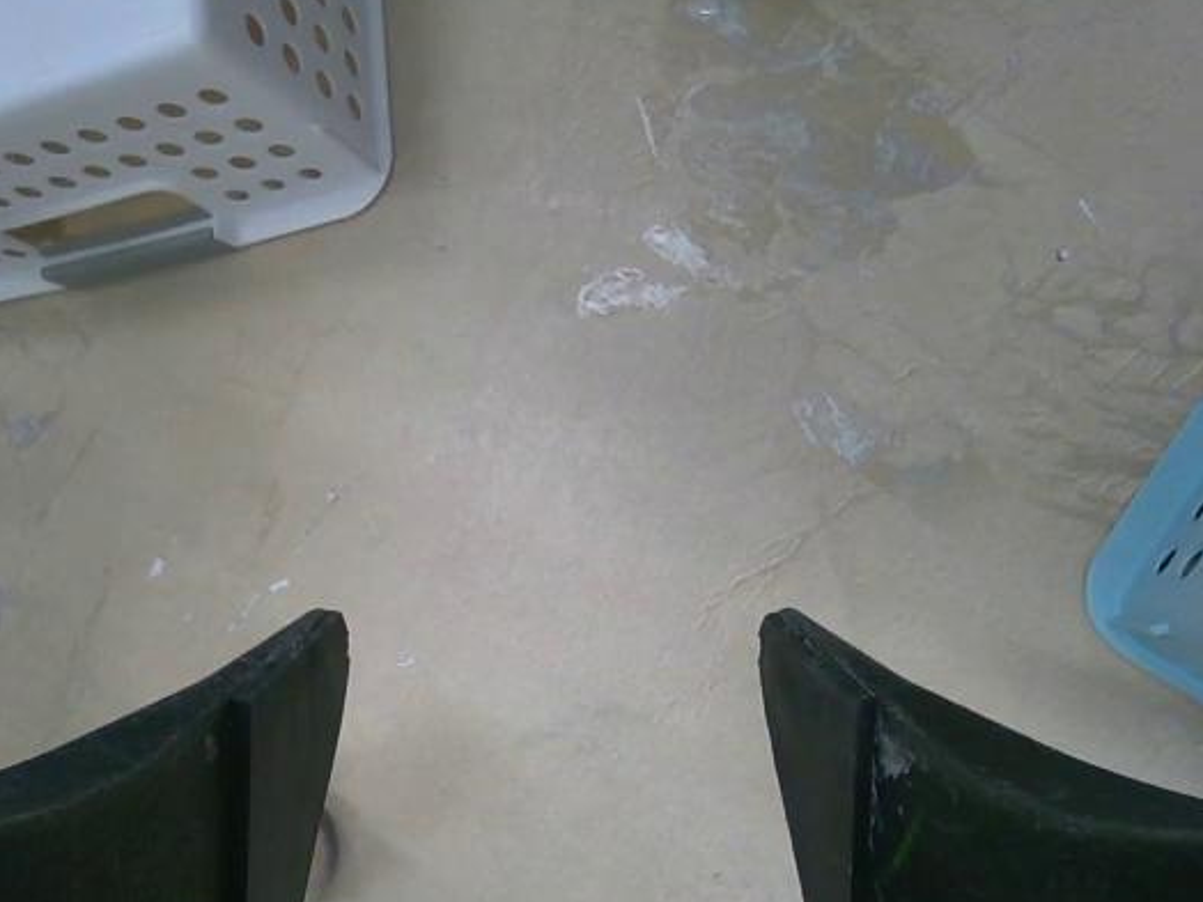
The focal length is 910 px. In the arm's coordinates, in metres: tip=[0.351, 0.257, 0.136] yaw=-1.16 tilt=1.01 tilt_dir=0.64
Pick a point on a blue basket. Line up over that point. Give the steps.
Blue basket: pixel (1183, 577)
Spot straight below the gripper: (700, 617)
Gap right in the picture ≈ 0.115 m
Gap up in the picture ≈ 0.010 m
Picture right, in the arm's axes = (cos(yaw), sin(yaw)) = (cos(-1.16), sin(-1.16)) = (0.399, -0.917)
Picture up, in the arm's axes = (-sin(yaw), cos(yaw)) = (0.917, 0.399)
Move = gap right · picture right + gap up · picture up = 0.115 · (0.399, -0.917) + 0.010 · (0.917, 0.399) = (0.055, -0.101) m
New position = tip + move = (0.351, 0.257) + (0.055, -0.101) = (0.406, 0.156) m
Distance to move = √(0.055² + (-0.101)²) = 0.115 m
Lined up before the move (within 0.02 m)? 0.115 ≥ 0.02, so no
